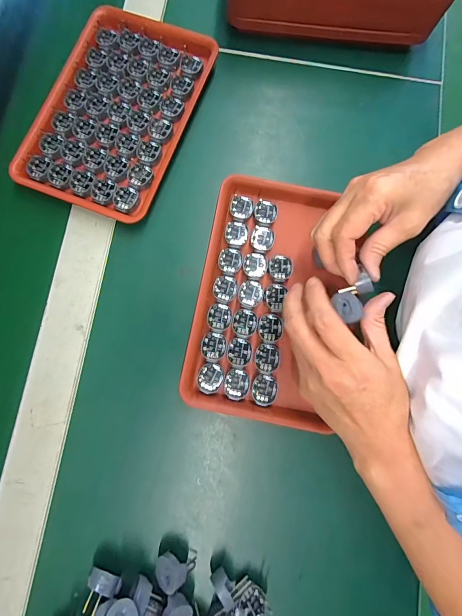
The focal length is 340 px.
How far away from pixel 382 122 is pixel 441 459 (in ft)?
1.132

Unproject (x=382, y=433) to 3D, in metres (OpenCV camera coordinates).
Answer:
(0.119, 0.096, 0.283)

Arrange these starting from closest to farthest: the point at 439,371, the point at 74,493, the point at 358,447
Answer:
the point at 439,371 < the point at 358,447 < the point at 74,493

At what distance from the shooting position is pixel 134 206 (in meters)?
0.348

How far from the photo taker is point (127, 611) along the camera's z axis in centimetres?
29.1

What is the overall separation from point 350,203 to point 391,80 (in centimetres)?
23.8

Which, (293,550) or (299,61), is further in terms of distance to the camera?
(299,61)

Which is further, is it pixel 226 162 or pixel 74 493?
pixel 226 162

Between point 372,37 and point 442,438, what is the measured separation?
418 mm

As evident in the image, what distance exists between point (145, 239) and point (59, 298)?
109mm

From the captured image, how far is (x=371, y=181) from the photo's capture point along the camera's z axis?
0.857 feet

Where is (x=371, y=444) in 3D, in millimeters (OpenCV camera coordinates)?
(113, 107, 290)

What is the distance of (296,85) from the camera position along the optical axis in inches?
14.87

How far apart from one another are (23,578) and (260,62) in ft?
1.915

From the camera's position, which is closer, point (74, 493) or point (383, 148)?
point (74, 493)

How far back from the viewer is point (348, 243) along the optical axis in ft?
0.909

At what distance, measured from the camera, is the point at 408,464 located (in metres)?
0.281

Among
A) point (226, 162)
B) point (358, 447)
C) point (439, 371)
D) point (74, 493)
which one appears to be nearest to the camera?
point (439, 371)

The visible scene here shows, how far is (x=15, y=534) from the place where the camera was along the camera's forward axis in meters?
0.322

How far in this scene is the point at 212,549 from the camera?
343mm

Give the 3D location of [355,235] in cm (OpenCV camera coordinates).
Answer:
(10.1, -6.1, 27.3)

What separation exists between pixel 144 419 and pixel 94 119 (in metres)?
0.327

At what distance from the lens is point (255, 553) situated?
13.51 inches
